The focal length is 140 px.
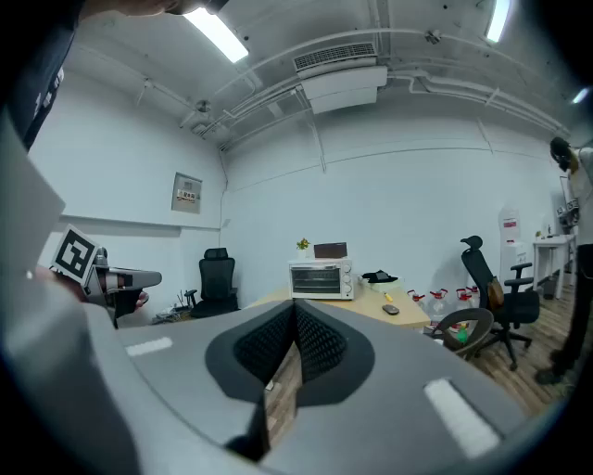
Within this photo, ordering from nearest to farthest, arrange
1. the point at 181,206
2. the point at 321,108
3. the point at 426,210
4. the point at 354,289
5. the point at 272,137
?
the point at 354,289, the point at 426,210, the point at 321,108, the point at 181,206, the point at 272,137

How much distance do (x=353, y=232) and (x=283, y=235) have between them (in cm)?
88.9

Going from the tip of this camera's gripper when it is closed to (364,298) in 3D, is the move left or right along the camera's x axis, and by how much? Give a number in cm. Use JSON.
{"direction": "right", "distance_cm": 43.4}

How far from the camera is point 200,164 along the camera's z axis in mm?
1858

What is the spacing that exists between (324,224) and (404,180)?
42.72 inches

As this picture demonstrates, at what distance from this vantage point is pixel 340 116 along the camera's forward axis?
1.649 m

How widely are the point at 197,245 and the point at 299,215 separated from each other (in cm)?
154.2

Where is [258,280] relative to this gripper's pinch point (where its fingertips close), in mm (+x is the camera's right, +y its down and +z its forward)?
(-567, 657, 1866)

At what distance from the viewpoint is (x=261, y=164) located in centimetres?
204.9

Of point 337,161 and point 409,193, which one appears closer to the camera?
point 409,193

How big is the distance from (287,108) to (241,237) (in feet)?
7.254

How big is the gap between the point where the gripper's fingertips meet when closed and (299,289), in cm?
88.2

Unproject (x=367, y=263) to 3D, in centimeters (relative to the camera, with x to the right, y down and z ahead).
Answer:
(78.0, 35.4, 146.7)

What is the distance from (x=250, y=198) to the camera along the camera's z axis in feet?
6.843

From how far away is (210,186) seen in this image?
6.682 ft

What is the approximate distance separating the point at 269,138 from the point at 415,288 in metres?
2.919

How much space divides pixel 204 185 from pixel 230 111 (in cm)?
117.7

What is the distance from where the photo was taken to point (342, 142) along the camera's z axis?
1633mm

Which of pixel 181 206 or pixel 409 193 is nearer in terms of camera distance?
pixel 409 193

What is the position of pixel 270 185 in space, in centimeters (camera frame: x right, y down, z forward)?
(-40.6, -69.1, 197.2)

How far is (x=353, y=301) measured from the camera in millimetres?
778

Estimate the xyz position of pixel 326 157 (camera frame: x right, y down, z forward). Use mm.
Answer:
(376, -985, 1697)

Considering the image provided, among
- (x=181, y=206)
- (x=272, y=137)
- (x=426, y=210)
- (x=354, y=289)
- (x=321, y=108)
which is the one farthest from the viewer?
(x=272, y=137)

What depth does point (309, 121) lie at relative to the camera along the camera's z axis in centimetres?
171.1

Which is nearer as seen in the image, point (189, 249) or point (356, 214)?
point (356, 214)

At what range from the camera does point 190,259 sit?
5.510 feet

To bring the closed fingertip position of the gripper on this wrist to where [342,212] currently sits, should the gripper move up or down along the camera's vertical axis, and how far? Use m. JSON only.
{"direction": "up", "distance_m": 0.282}
